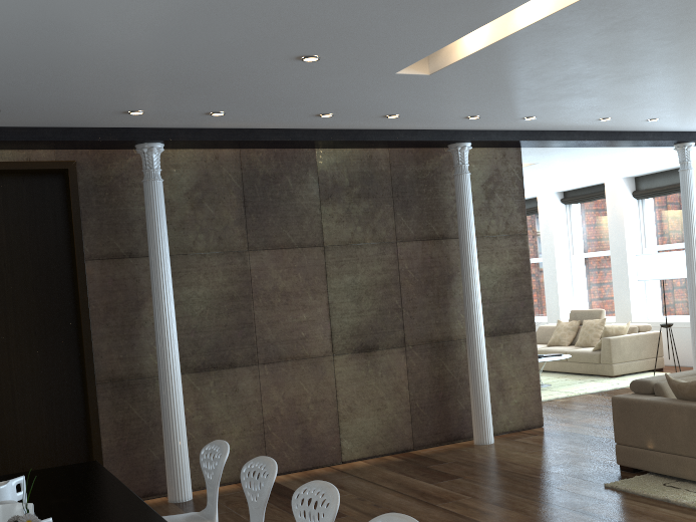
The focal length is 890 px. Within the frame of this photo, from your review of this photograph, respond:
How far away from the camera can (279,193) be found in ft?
26.4

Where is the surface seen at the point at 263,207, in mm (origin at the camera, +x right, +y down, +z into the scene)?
(-747, -473, 7959)

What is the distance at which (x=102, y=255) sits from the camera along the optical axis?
7.37 metres

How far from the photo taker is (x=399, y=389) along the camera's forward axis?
27.6ft

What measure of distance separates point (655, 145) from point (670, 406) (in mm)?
4278

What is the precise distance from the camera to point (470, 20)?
15.9 feet

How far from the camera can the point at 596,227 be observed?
1522 cm

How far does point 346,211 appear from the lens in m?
8.29

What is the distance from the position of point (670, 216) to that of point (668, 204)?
19 centimetres

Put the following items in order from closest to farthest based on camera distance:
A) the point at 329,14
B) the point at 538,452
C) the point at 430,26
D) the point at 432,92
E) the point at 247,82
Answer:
1. the point at 329,14
2. the point at 430,26
3. the point at 247,82
4. the point at 432,92
5. the point at 538,452

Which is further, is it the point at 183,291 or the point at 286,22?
the point at 183,291

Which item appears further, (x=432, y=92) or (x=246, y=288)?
(x=246, y=288)

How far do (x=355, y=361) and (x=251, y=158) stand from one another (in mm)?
2077

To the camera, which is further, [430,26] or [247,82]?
[247,82]

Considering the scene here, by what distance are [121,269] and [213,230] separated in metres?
0.84

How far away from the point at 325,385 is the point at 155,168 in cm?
244

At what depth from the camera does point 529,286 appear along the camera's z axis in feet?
29.8

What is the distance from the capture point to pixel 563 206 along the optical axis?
1585 centimetres

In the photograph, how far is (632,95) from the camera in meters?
7.31

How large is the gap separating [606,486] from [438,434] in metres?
2.43

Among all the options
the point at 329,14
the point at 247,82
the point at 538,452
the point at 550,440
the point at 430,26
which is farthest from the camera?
the point at 550,440

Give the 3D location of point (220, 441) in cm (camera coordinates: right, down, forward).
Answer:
(-70, 99, 490)

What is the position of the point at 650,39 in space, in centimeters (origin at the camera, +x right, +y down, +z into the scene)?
(189, -138, 551)
